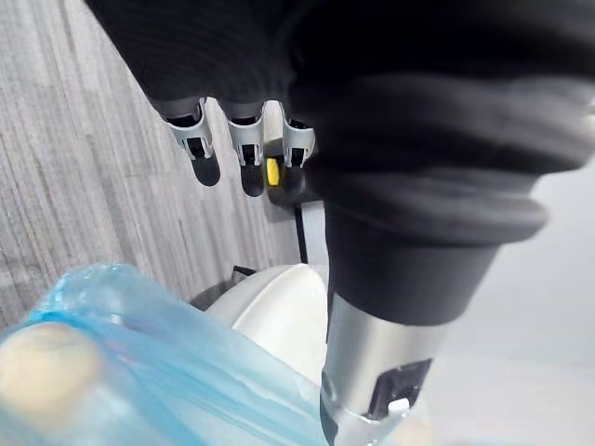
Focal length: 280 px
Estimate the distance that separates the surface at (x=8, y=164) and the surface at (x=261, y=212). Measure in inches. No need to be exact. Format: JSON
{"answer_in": 32}
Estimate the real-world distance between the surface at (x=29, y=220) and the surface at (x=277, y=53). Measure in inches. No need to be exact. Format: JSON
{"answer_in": 27}
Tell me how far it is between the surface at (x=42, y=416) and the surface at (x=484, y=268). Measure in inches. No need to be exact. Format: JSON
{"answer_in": 10}
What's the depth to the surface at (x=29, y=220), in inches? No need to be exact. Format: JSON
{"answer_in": 21}
